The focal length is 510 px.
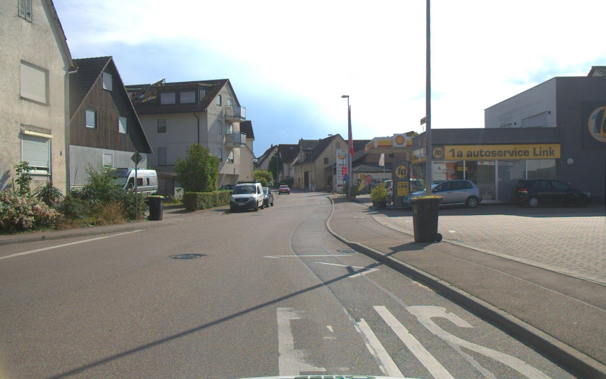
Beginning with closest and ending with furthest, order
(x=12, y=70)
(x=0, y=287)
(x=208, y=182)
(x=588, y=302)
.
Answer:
(x=588, y=302), (x=0, y=287), (x=12, y=70), (x=208, y=182)

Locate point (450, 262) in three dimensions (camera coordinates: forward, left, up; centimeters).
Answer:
(900, -253, -128)

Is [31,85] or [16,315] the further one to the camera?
[31,85]

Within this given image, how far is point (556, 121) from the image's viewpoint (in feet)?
96.2

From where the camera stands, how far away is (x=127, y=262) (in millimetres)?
10222

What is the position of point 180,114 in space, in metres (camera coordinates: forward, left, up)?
(51.75, 12.94, 6.97)

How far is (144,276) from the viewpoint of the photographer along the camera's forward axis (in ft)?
28.1

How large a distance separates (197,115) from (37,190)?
3196 centimetres

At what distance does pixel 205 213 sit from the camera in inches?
1167

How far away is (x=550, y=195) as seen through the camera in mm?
26915

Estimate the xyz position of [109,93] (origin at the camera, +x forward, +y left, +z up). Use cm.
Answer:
(3672, 1431, 642)

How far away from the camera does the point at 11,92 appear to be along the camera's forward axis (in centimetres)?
1892

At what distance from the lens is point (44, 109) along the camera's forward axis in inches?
823

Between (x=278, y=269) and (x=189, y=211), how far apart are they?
22.2 metres

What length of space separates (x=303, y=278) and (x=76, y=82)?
32.2 metres

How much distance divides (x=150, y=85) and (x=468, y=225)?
1956 inches

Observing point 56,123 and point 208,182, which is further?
point 208,182

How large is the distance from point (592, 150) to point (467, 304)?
27.0 m

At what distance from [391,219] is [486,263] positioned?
11835mm

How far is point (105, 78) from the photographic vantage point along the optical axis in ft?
119

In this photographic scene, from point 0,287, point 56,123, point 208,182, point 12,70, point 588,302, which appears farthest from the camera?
point 208,182

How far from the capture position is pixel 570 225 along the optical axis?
14.4 m

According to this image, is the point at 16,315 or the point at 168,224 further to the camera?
the point at 168,224
